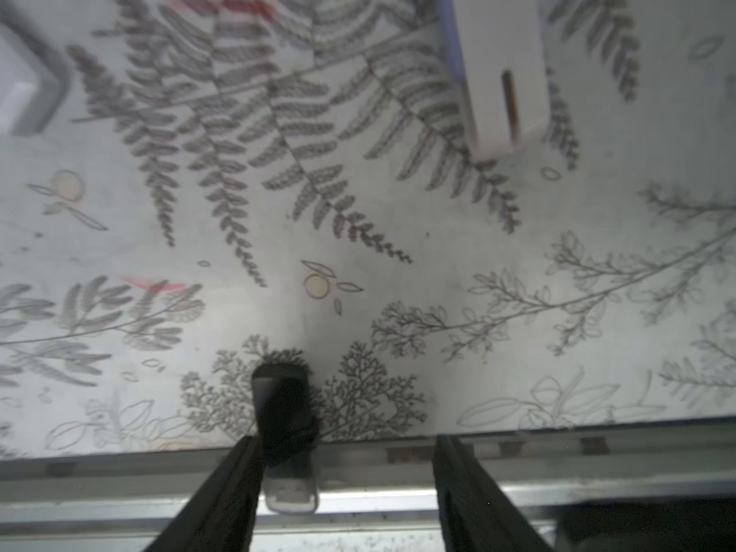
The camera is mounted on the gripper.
<question>Order pixel (336,161) and pixel (343,384) by distance to the camera: which is closest? Format: JSON</question>
<answer>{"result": "pixel (336,161)"}</answer>
<question>Order pixel (515,393) and pixel (486,134) by distance to the camera: which is closest? Format: JSON</question>
<answer>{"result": "pixel (486,134)"}</answer>
<question>What's the depth to pixel (104,267)? Give it in inches. Format: JSON</question>
<answer>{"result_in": 3.4}</answer>
<question>Estimate the true distance between pixel (336,161) and pixel (104,267). Give it in inches. Format: JSON</question>
<answer>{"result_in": 3.0}</answer>
<question>From where this photo was taken, how far away is pixel (508,244)? Give it in inches. Format: JSON</question>
<answer>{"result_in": 3.5}</answer>
<question>Report the point-to-point distance between pixel (482,98) and pixel (343,384). Give it in inches. Format: JSON</question>
<answer>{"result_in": 3.2}</answer>
<question>Let me know the depth of pixel (482,98). Give it in inches. Format: JSON</question>
<answer>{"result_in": 2.7}</answer>
